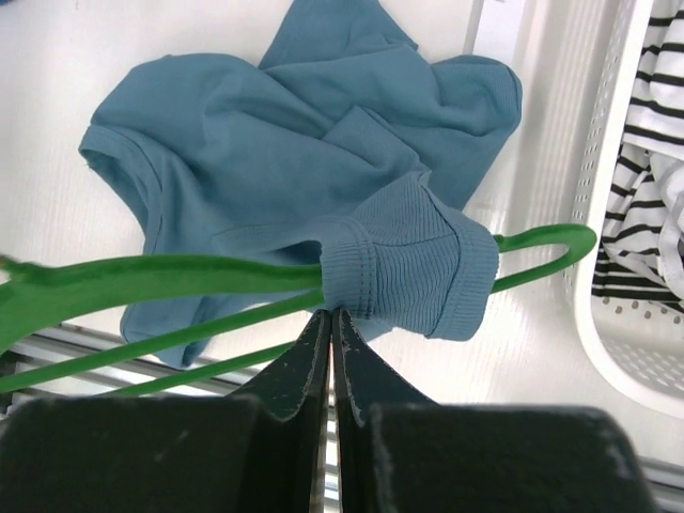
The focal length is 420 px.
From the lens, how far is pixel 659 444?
1.084ft

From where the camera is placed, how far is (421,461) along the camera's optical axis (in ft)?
0.10

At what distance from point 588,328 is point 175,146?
31.1 cm

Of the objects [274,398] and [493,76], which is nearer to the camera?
[274,398]

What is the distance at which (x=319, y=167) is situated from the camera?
0.960 ft

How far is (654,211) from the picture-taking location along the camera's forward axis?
0.923 ft

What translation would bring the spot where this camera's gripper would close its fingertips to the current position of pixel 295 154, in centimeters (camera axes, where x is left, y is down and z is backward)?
(2.9, -9.5, -14.6)

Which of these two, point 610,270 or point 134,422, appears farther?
point 610,270

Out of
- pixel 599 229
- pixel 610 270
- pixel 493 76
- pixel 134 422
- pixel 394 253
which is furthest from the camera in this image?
pixel 610 270

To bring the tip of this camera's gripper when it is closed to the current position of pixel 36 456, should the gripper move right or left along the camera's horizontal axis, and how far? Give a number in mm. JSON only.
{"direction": "left", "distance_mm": 19}

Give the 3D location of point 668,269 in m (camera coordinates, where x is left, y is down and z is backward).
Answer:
(-0.212, 0.006, -0.269)

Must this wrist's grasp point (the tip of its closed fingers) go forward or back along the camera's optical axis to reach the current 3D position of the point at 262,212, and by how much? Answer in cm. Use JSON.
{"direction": "forward", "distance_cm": 16.2}

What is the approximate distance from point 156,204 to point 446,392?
0.908 ft

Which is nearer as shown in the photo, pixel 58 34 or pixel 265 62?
pixel 265 62

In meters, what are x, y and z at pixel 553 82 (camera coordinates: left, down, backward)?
(-0.159, -0.133, -0.312)

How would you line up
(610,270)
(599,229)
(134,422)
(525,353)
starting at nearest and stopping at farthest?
(134,422), (599,229), (610,270), (525,353)

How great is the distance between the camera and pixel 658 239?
27.9 centimetres

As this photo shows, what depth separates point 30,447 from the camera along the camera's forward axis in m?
0.03

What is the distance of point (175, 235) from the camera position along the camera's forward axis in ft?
1.07

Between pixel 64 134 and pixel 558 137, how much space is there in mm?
409

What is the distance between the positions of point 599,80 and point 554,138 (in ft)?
0.17

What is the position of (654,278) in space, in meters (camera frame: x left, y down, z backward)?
(-0.217, 0.013, -0.287)

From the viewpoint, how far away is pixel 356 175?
0.29 m

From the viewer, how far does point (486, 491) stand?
30 millimetres

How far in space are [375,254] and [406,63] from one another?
0.19 metres

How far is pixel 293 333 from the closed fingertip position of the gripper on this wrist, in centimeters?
21.5

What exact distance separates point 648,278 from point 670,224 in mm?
46
